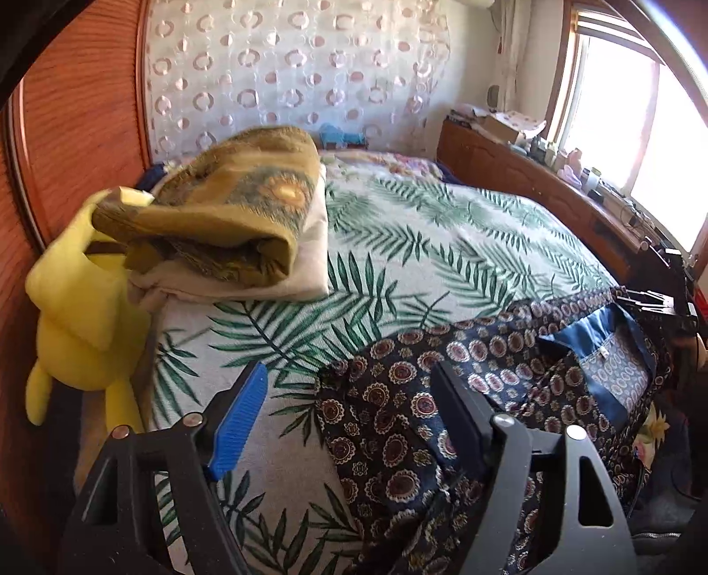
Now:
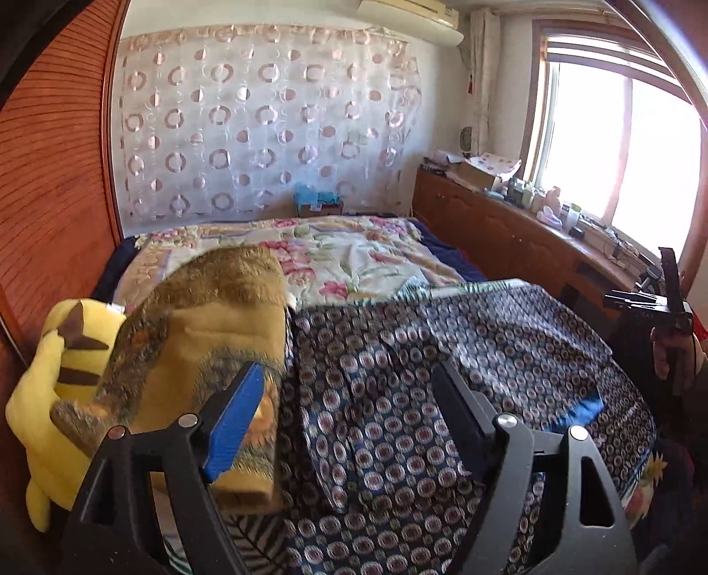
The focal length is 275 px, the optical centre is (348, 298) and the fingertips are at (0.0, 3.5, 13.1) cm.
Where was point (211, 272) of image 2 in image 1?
[254, 140]
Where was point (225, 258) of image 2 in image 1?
[267, 133]
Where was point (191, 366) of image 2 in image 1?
[233, 180]
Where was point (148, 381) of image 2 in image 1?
[193, 192]
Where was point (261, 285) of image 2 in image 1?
[299, 146]
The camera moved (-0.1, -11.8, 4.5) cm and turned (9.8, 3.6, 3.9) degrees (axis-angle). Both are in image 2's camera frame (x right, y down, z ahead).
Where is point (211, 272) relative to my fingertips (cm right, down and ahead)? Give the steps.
In image 1: (254, 140)
Lens distortion: too large to triangulate
Depth ≈ 28.8 cm
Right of the camera ≈ -15.8 cm
Down from the camera ≈ -3.0 cm
From the fingertips = (right, down, depth) - fingertips = (-15.8, -3.0, 28.8) - (0.0, 3.5, 13.1) = (-15.8, -6.5, 15.7) cm
If I closed now, would that point be between the fingertips? no
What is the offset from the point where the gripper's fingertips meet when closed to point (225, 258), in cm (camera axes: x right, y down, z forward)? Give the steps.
In image 1: (267, 133)
Lens distortion: too large to triangulate
Depth ≈ 30.5 cm
Right of the camera ≈ -14.8 cm
Down from the camera ≈ -4.9 cm
From the fingertips = (right, down, depth) - fingertips = (-14.8, -4.9, 30.5) - (0.0, 3.5, 13.1) = (-14.8, -8.4, 17.4) cm
If I closed now, would that point be between the fingertips? no
